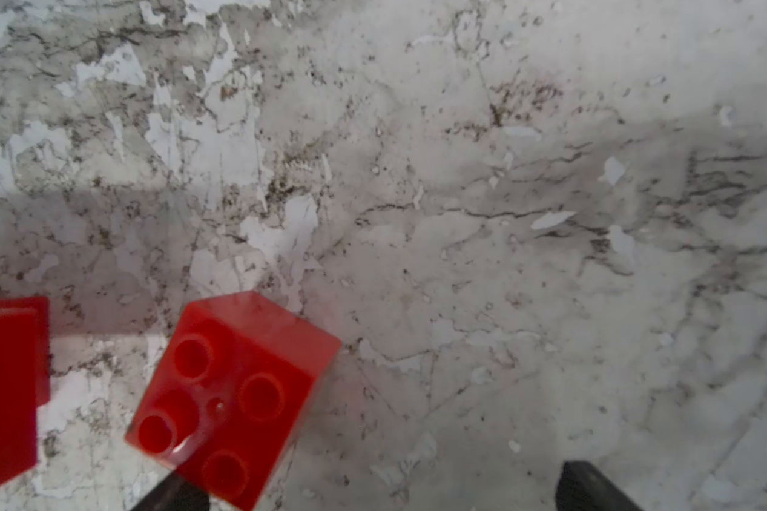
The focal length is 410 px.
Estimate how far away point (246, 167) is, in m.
0.12
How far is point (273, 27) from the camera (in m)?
0.12
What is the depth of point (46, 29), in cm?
12.8
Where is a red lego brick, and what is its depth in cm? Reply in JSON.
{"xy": [246, 360], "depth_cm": 8.5}
